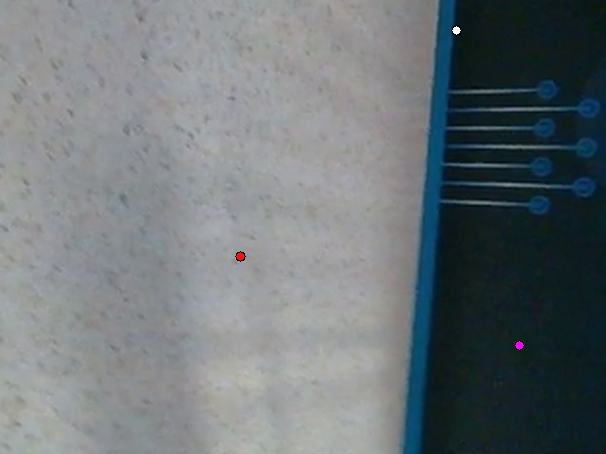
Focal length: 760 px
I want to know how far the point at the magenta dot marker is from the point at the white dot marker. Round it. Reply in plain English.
Approximately 32 cm.
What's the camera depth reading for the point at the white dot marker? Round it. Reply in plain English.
It's roughly 77 cm from the lens.
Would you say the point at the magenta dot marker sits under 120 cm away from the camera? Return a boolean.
true
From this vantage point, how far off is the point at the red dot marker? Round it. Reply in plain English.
Close to 44 cm.
